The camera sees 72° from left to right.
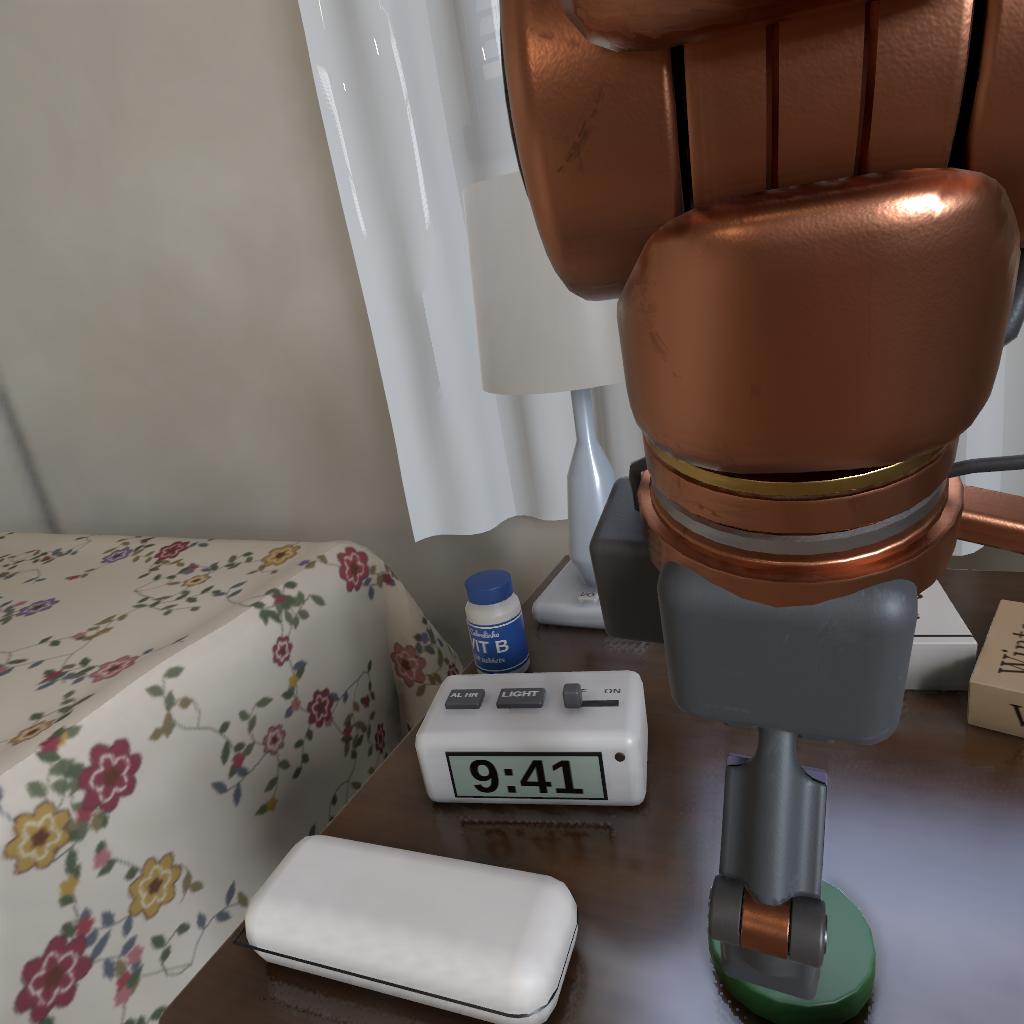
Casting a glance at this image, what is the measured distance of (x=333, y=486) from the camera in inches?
48.77

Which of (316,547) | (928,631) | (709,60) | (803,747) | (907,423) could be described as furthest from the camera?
(316,547)

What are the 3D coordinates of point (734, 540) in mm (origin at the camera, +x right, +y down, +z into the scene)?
(45, 6, 144)

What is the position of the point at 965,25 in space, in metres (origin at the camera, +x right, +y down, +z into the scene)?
(0.053, -0.057, 0.083)

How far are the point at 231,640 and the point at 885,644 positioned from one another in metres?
0.652

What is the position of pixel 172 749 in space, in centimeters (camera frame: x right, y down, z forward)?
(-29.8, 20.9, 62.1)

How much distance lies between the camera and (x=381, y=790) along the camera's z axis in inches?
17.36

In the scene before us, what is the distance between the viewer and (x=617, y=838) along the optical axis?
14.80 inches

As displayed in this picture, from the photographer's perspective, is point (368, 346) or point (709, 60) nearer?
point (709, 60)

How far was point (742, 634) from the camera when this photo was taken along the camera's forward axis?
151mm

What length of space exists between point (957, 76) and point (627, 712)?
1.152 ft

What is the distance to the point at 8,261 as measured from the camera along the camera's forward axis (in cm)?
139.0

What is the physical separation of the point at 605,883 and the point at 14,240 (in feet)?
5.215

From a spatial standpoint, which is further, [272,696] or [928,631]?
[272,696]

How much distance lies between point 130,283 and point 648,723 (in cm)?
124.7

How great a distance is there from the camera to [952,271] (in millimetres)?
97

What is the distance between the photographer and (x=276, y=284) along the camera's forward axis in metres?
1.134

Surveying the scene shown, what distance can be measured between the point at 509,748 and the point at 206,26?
3.713 feet

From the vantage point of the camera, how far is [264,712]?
71.4 cm

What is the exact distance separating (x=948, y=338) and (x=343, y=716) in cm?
80.9

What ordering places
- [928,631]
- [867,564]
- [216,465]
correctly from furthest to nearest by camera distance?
[216,465] → [928,631] → [867,564]

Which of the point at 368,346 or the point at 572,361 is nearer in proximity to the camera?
the point at 572,361

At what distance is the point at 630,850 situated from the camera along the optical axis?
0.367 m
